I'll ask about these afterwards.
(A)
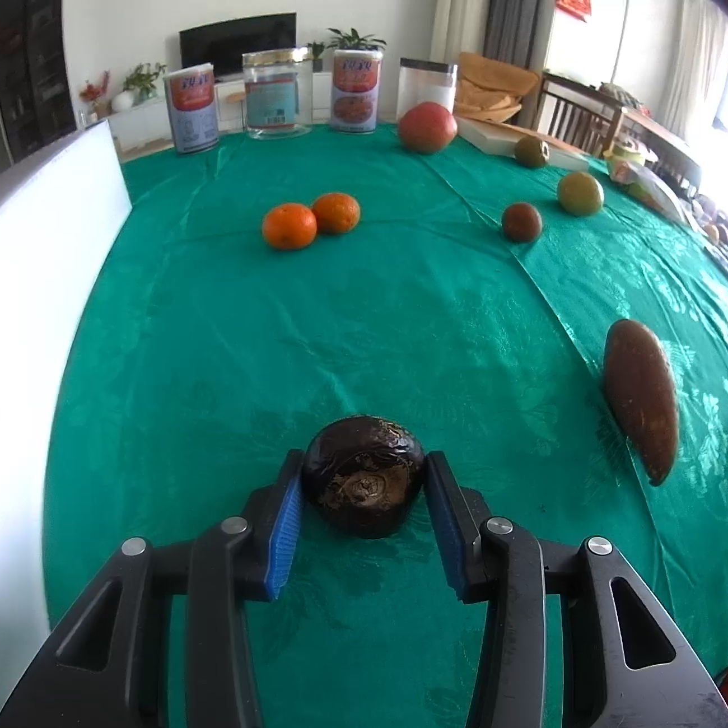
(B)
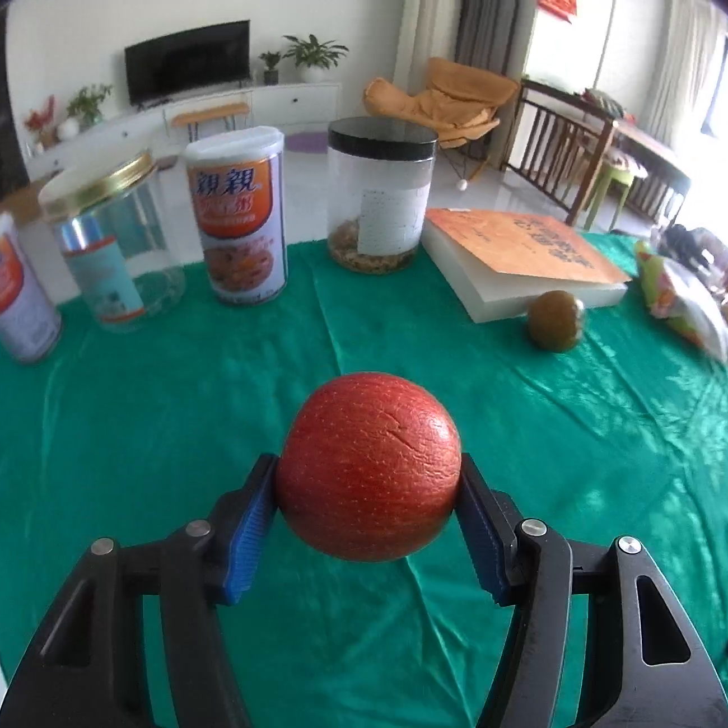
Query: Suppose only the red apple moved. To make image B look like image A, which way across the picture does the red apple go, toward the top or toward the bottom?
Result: Toward the top
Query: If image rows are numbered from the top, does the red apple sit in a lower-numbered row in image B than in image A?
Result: No
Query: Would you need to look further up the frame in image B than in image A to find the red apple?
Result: No
